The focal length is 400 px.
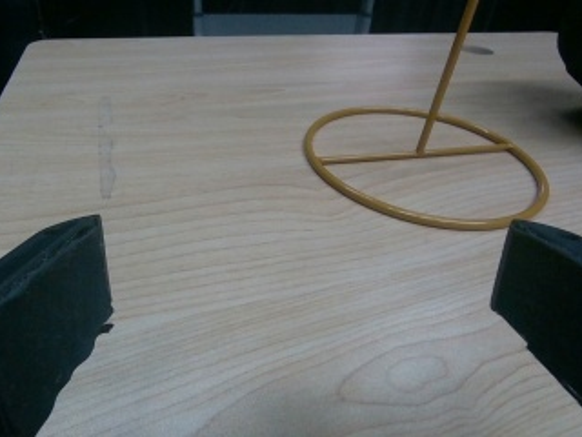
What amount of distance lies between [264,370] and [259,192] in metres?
0.114

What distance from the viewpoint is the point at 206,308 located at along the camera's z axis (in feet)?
0.524

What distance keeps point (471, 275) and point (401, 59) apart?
0.370 meters

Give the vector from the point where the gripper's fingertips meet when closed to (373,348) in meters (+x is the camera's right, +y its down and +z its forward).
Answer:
(0.030, 0.042, 0.039)

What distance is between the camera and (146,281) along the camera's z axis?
0.168 metres

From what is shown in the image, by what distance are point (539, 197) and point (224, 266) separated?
0.640 ft

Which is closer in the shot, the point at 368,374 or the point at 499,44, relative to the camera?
the point at 368,374

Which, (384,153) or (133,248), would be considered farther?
(384,153)

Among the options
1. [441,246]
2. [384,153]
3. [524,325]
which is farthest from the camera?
[384,153]

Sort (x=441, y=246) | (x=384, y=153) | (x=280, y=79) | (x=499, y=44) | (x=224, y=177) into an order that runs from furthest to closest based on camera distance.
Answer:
(x=499, y=44) → (x=280, y=79) → (x=384, y=153) → (x=224, y=177) → (x=441, y=246)

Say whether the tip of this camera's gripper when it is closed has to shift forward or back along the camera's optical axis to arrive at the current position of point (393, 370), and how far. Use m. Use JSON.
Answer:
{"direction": "forward", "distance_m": 0.032}

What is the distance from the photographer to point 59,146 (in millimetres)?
251

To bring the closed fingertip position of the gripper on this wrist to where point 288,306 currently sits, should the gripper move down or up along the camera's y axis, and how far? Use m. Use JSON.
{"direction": "down", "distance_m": 0.029}

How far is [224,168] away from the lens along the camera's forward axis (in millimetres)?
248

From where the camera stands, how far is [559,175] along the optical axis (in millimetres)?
280

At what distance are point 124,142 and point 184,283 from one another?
14.1cm

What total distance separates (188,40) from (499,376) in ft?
1.584

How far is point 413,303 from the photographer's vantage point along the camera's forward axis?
0.173 metres

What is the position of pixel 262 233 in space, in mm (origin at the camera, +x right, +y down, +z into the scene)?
(-15, 8, 201)

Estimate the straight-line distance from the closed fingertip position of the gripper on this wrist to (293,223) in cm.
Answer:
9.7

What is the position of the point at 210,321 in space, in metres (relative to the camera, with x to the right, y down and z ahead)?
(-0.032, 0.041, 0.155)

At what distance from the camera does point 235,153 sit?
26.4cm

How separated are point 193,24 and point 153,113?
148.6 cm

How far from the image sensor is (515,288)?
89 millimetres

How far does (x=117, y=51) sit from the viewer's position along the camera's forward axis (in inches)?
16.76

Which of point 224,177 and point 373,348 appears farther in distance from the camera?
point 224,177

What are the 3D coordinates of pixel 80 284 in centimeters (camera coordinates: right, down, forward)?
(-4.1, 1.3, 7.5)
